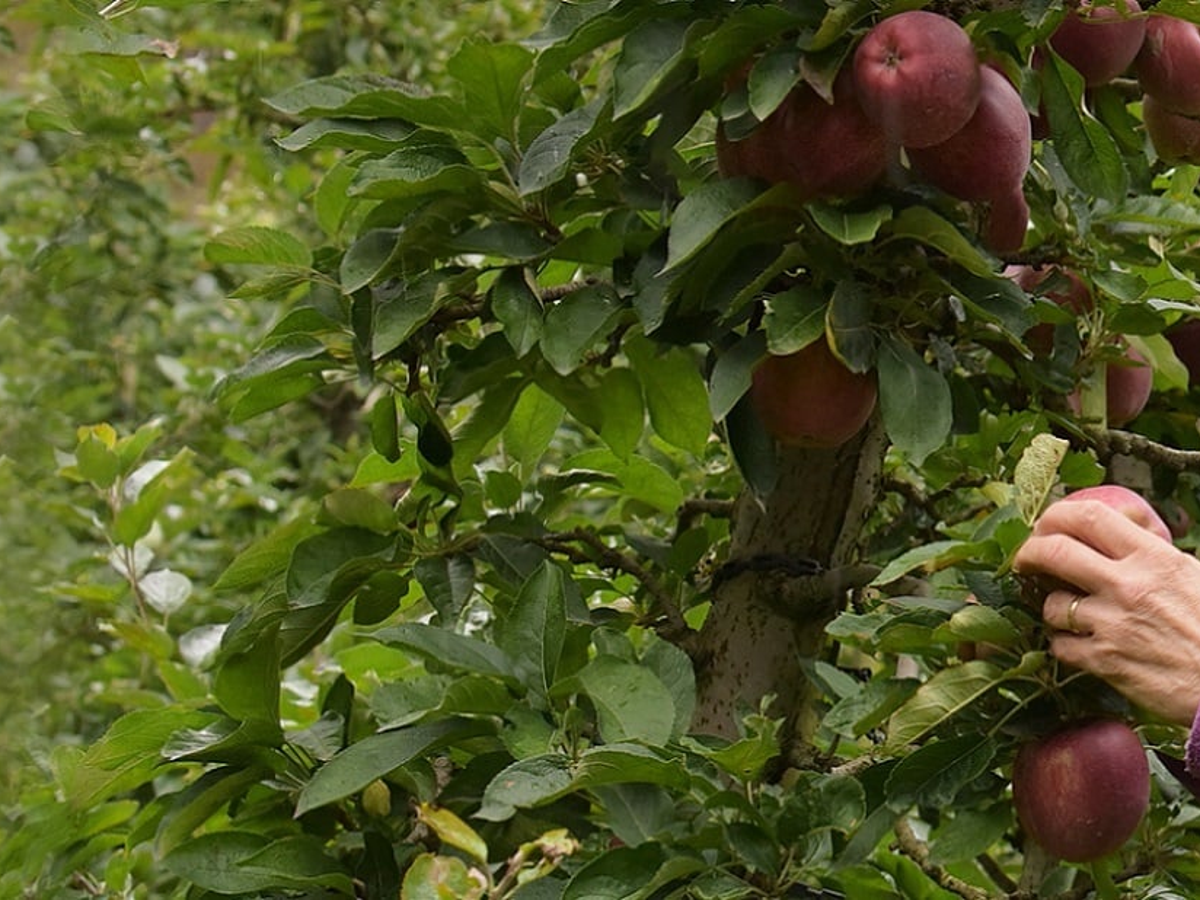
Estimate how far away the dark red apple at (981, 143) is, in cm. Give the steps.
Endpoints: (1010, 83), (928, 183)
Actual size ≈ 6.7 cm
Apparent size = √((1010 - 928)² + (183 - 83)²) = 129 px
Focal length ≈ 5520 px
Distance = focal length × actual size / apparent size = 5520 × 6.7 / 129 = 286.7 cm
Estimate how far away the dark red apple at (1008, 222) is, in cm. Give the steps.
Endpoints: (1005, 193), (1005, 254)
Actual size ≈ 3.2 cm
Apparent size = 254 - 193 = 61 px
Distance = focal length × actual size / apparent size = 5520 × 3.2 / 61 = 289.6 cm
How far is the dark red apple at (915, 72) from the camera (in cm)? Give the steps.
Endpoints: (915, 11), (915, 149)
Actual size ≈ 7.0 cm
Apparent size = 149 - 11 = 138 px
Distance = focal length × actual size / apparent size = 5520 × 7.0 / 138 = 280.0 cm
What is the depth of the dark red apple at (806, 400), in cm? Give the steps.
Endpoints: (749, 393), (877, 393)
Actual size ≈ 6.7 cm
Apparent size = 877 - 749 = 128 px
Distance = focal length × actual size / apparent size = 5520 × 6.7 / 128 = 288.9 cm
